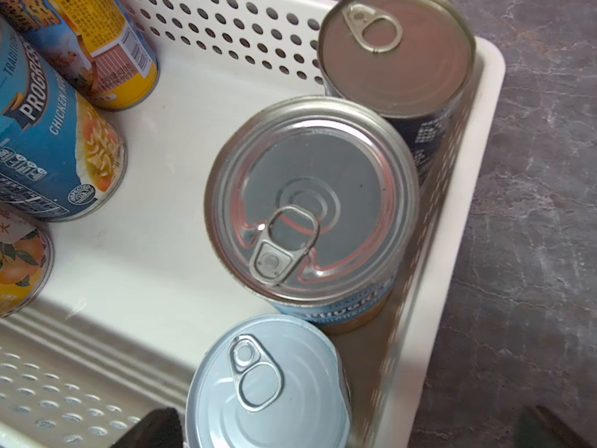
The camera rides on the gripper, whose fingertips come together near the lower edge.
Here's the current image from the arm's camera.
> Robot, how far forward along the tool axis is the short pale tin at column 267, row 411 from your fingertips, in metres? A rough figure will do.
Still 0.05 m.
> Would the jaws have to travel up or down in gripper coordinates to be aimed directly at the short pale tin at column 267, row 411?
In the gripper's frame, pointing straight at the short pale tin at column 267, row 411 requires the gripper to move down.
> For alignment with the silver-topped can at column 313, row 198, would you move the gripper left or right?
I'd say left.
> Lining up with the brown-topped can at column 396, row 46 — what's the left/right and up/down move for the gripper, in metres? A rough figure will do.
0.02 m right and 0.08 m up in the gripper's own frame.
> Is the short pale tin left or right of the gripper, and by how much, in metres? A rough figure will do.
For the short pale tin: 0.03 m left.
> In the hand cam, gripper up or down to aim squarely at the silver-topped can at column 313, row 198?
In the picture, up.
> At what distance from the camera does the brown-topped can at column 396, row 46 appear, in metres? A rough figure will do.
Looks like 0.17 m.
